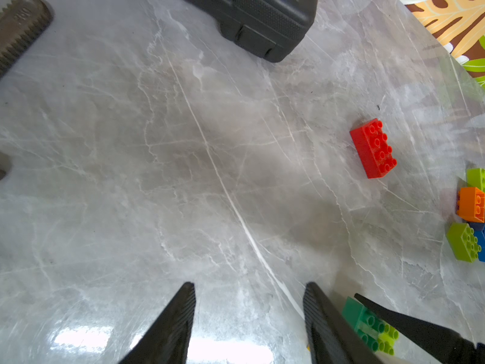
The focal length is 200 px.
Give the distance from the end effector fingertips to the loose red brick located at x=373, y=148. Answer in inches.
9.2
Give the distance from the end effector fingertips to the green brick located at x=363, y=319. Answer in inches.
6.3
